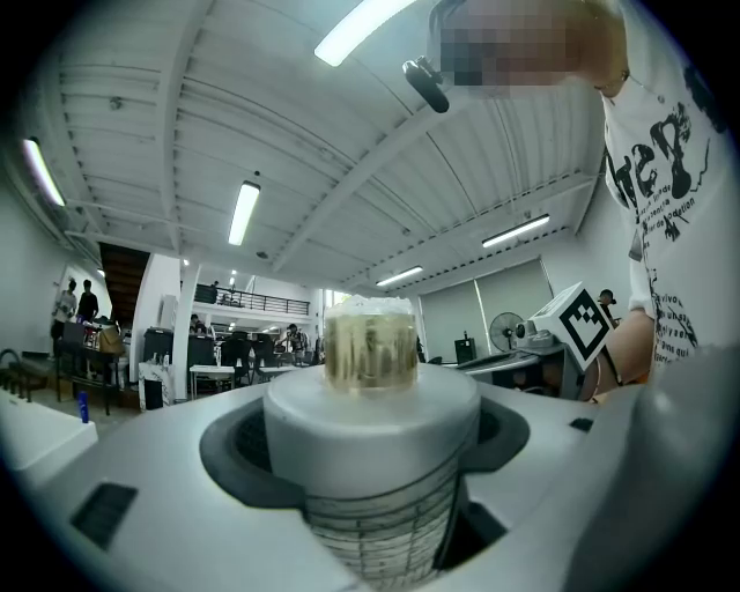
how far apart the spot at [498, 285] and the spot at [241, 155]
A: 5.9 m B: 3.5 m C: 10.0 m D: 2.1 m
A
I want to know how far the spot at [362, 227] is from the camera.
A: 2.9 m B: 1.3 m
A
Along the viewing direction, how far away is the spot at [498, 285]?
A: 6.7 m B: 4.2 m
B
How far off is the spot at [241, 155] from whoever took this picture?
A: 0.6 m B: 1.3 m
B
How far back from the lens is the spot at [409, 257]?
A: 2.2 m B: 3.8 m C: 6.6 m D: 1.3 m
B
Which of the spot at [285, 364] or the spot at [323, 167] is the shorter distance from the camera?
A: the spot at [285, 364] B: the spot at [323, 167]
B
